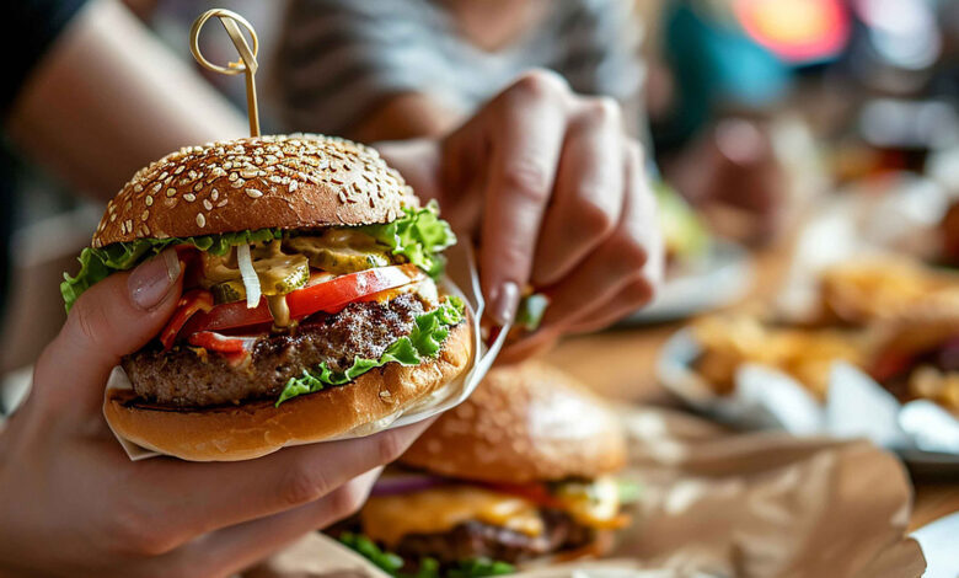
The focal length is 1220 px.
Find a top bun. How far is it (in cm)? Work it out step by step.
Pixel: (255, 188)
Edges: (107, 205), (400, 176)
Size in the image = sqrt((400 - 107)^2 + (205 - 176)^2) = 294 px
Physical size: about 9.4 cm
Distance from the camera = focal length * physical size / size in the image = 1220 * 9.4 / 294 = 39.0 cm
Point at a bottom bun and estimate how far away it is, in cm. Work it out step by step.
Pixel: (292, 416)
Edges: (118, 434), (469, 360)
Size in the image = sqrt((469 - 118)^2 + (434 - 360)^2) = 359 px
Physical size: about 11.2 cm
Distance from the camera = focal length * physical size / size in the image = 1220 * 11.2 / 359 = 38.1 cm
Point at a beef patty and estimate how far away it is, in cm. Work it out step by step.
Pixel: (271, 356)
Edges: (135, 390), (423, 311)
Size in the image = sqrt((423 - 135)^2 + (390 - 311)^2) = 299 px
Physical size: about 9.6 cm
Distance from the camera = focal length * physical size / size in the image = 1220 * 9.6 / 299 = 39.2 cm
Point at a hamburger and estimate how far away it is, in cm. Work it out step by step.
Pixel: (279, 294)
Edges: (69, 309), (442, 272)
Size in the image = sqrt((442 - 69)^2 + (309 - 272)^2) = 375 px
Physical size: about 12.0 cm
Distance from the camera = focal length * physical size / size in the image = 1220 * 12.0 / 375 = 39.0 cm
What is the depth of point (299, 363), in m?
0.388
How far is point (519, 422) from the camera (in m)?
0.515
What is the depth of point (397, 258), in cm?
42.2
